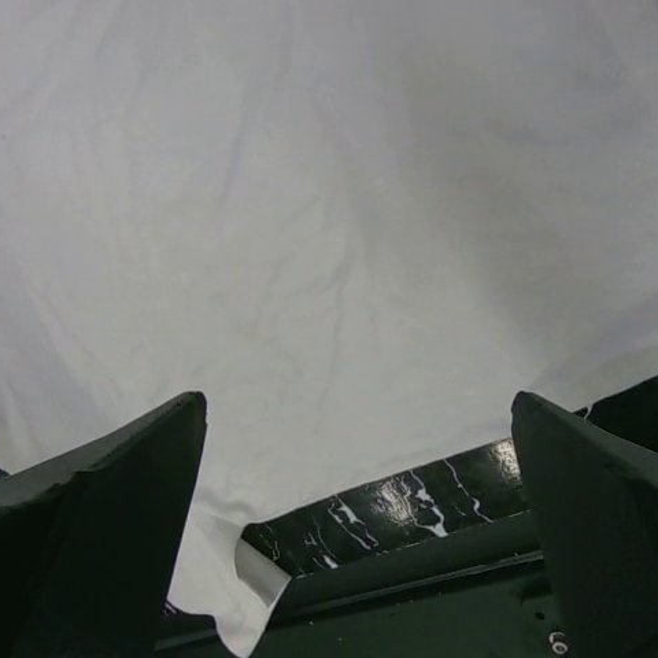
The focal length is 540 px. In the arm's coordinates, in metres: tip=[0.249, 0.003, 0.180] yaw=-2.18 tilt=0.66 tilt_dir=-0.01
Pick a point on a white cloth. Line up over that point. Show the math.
White cloth: pixel (355, 220)
Where the gripper would land: (484, 275)
Offset right in the picture: about -0.076 m
Offset up in the picture: about 0.026 m
Picture right, in the arm's axes = (cos(yaw), sin(yaw)) = (cos(-2.18), sin(-2.18)) = (-0.572, -0.820)
Picture up, in the arm's axes = (-sin(yaw), cos(yaw)) = (0.820, -0.572)
Move = offset right * picture right + offset up * picture up = -0.076 * (-0.572, -0.820) + 0.026 * (0.820, -0.572) = (0.065, 0.047) m
New position = tip + move = (0.249, 0.003) + (0.065, 0.047) = (0.314, 0.050) m
Distance to move = sqrt(0.065^2 + 0.047^2) = 0.080 m
Lined up to begin with (within 0.02 m)? 0.080 >= 0.02, so no
